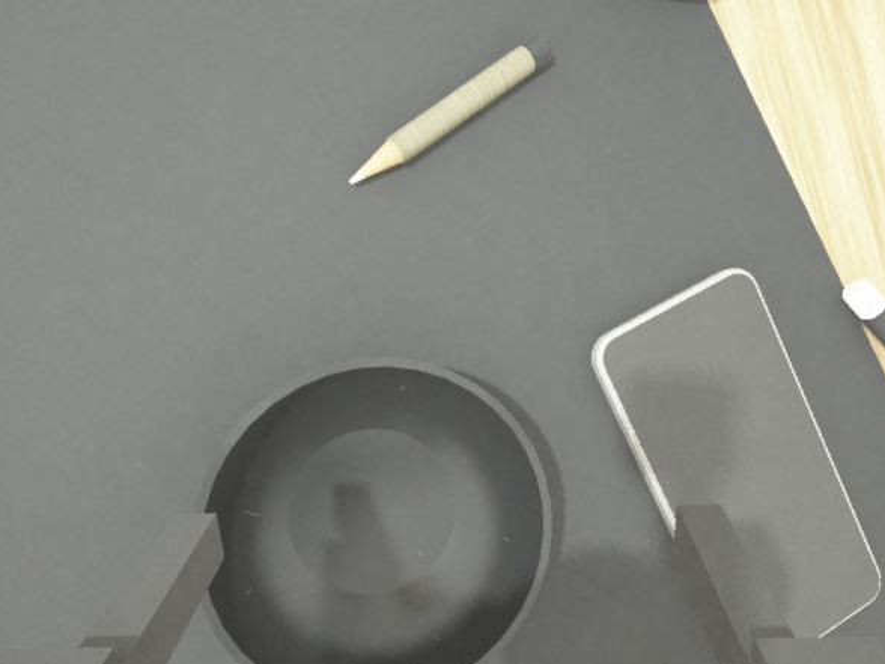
Operator: Fingertips to the phone, what's the distance? [cm] Answer in JSON.
Robot: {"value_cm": 16.8}
Operator: The gripper tips — how far from the pen @ (458,106)? [cm] Answer in JSON.
Robot: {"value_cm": 15.7}
Operator: I need to center on pixel (569,456). Shift left or right? Answer in JSON.
Robot: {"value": "right"}
Operator: Is the gap between the fingertips and pixel (575,273) smaller than 7.8 centimeters? Answer in JSON.
Robot: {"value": false}
Operator: fingertips—pixel (265,642) distance? [cm] Answer in JSON.
Robot: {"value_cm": 10.5}
Operator: What's the approach-axis offset to pixel (569,456) from the fingertips? [cm] Answer in JSON.
Robot: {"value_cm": 10.7}
